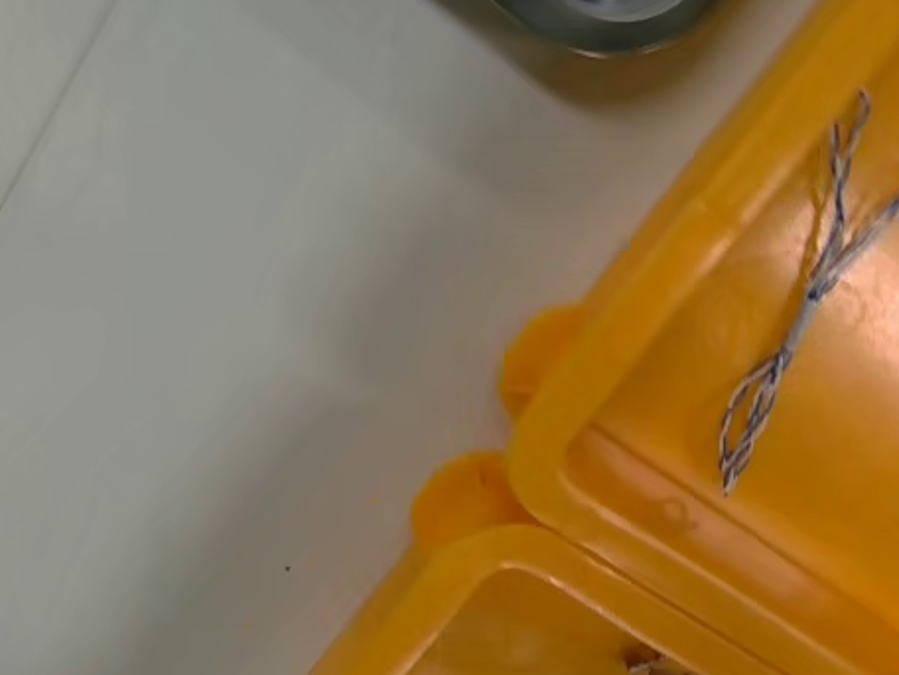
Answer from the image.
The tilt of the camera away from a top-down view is 18°.
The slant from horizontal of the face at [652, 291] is 1°.
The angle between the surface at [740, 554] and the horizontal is 82°.
